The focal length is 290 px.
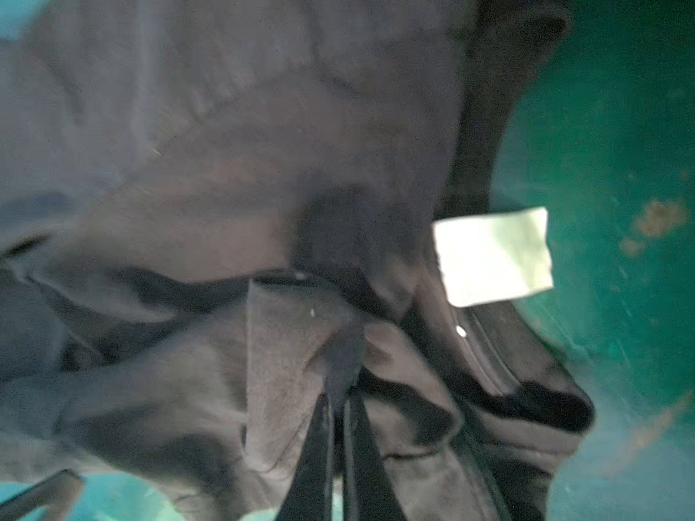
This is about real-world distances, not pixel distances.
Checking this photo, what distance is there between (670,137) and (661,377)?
0.093 metres

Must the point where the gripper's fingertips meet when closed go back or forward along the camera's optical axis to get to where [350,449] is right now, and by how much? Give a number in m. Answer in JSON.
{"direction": "back", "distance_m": 0.023}

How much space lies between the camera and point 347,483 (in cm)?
6.6

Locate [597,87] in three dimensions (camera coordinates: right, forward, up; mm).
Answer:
(88, 109, 58)

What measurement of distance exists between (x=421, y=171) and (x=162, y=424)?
17.1 cm

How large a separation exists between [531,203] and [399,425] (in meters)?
0.101

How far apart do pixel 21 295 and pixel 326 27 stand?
0.213 metres

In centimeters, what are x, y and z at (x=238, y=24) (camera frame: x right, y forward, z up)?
(-4.0, 10.1, 8.1)

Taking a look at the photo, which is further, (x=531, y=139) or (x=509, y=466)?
(x=509, y=466)

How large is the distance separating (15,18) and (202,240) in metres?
0.125

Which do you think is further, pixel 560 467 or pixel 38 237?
pixel 560 467

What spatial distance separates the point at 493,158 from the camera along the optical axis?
0.115 meters

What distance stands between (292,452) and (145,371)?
0.086 meters

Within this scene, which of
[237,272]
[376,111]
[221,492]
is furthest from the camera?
[221,492]

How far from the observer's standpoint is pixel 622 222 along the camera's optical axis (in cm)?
12.1

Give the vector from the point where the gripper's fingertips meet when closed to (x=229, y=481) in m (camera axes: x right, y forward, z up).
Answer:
(-0.055, 0.060, -0.063)

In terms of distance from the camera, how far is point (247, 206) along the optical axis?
4.74 inches

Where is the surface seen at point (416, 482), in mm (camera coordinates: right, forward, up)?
(28, 126, -85)

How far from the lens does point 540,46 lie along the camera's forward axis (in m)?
0.105

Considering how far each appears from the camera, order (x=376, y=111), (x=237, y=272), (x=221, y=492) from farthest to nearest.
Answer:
(x=221, y=492) → (x=237, y=272) → (x=376, y=111)

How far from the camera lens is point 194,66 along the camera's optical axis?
10.6cm

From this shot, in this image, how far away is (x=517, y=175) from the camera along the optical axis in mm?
119

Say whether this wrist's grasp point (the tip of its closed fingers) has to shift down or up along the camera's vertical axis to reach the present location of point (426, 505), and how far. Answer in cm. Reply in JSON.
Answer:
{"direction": "down", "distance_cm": 4.8}

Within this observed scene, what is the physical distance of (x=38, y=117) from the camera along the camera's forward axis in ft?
0.400

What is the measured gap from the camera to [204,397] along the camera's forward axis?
5.58 inches

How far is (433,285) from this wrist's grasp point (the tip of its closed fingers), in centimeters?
6.2

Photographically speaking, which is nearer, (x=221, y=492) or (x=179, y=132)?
(x=179, y=132)
